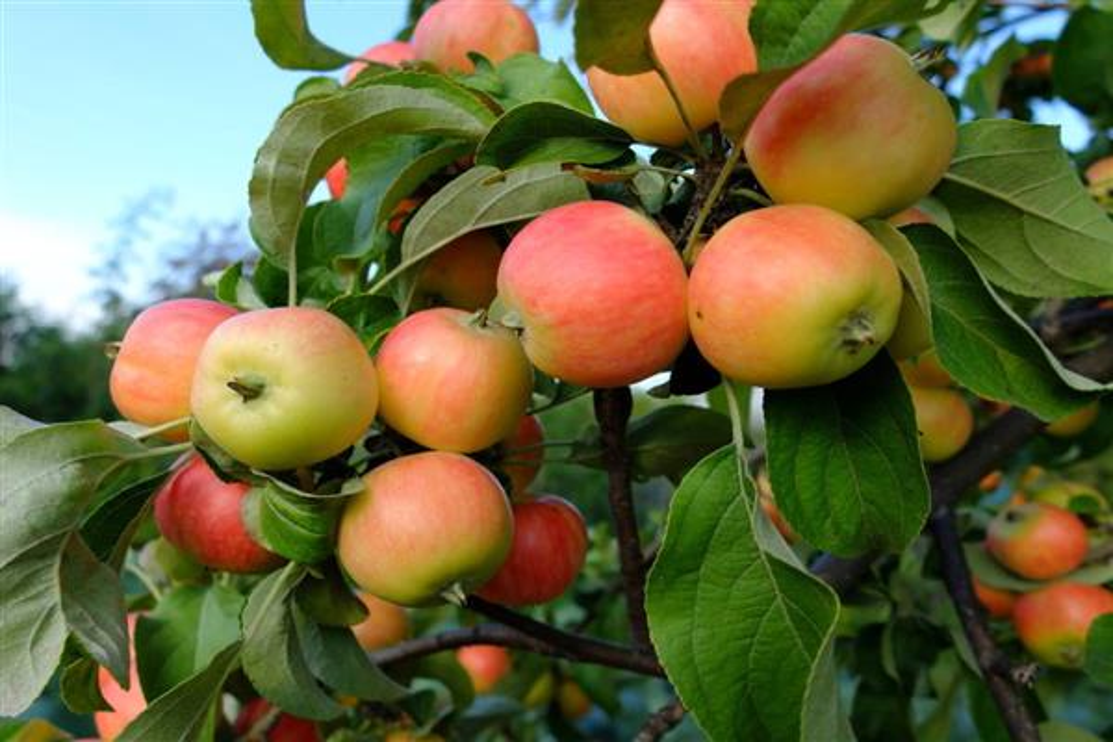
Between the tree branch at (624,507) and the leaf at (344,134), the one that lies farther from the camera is the tree branch.
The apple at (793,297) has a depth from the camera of 18.3 inches.
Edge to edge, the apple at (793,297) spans 2.3 inches.
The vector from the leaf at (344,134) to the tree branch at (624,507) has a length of 6.7 inches.
